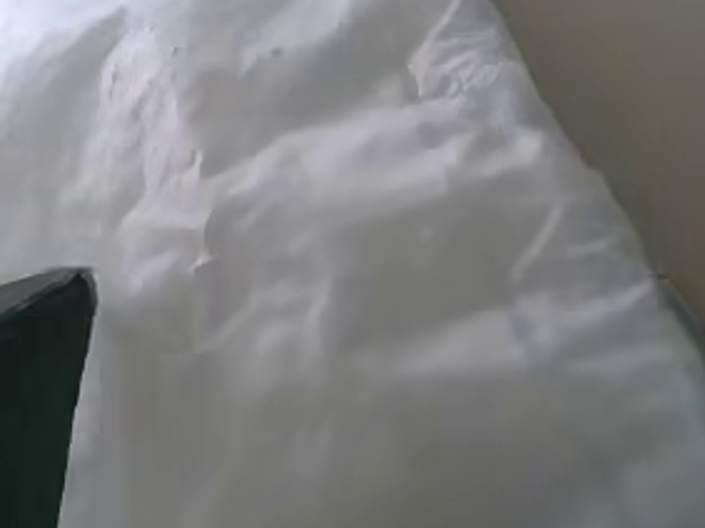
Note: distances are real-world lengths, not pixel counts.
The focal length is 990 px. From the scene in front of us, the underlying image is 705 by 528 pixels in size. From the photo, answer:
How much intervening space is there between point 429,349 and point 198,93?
53 millimetres

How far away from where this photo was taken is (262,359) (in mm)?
106

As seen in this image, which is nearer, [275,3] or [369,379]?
[369,379]

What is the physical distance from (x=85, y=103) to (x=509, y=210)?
2.48 inches

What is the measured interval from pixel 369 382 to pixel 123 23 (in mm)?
74

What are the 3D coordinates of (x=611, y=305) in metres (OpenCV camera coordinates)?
(0.027, 0.004, 0.105)

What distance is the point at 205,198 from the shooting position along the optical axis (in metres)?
0.119

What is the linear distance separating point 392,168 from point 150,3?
52 millimetres

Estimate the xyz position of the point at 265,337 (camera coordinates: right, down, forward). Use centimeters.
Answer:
(-0.9, 0.8, 10.7)

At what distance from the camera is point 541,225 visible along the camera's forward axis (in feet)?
0.366

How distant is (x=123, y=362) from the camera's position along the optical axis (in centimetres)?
10.8

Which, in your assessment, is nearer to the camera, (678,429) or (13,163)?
(678,429)

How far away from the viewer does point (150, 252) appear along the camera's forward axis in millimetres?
115

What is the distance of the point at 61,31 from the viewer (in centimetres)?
14.6

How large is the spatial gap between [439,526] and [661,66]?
8.1 centimetres

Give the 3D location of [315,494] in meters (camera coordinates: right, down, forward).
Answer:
(-0.004, 0.022, 0.095)

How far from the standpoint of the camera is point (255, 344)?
0.351ft

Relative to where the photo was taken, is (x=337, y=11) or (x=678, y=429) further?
(x=337, y=11)

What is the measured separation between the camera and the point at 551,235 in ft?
0.364

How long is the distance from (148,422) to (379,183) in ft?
0.125

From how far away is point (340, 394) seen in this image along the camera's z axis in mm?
100
